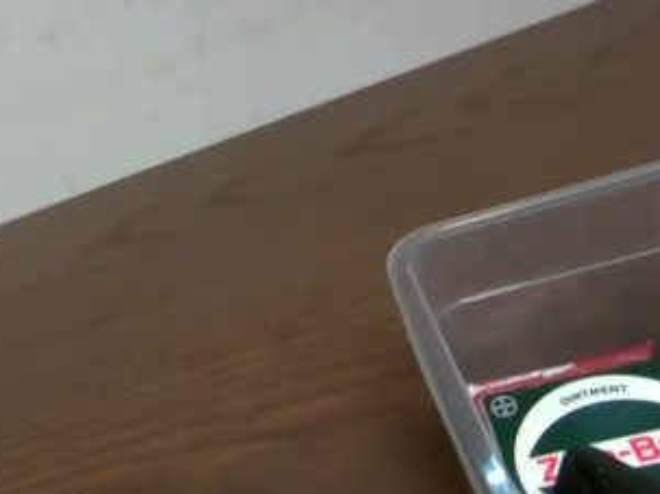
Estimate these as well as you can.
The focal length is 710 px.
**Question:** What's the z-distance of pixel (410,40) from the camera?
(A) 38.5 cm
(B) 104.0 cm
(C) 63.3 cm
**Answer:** (C)

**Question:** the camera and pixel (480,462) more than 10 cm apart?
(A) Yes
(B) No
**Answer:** (A)

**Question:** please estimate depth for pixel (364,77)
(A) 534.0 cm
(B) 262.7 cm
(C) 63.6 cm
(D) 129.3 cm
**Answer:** (C)

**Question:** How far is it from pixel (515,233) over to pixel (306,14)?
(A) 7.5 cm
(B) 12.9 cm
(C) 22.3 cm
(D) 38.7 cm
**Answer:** (D)

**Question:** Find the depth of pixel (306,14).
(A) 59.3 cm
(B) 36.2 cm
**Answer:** (A)

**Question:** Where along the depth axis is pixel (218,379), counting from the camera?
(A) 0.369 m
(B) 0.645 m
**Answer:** (A)

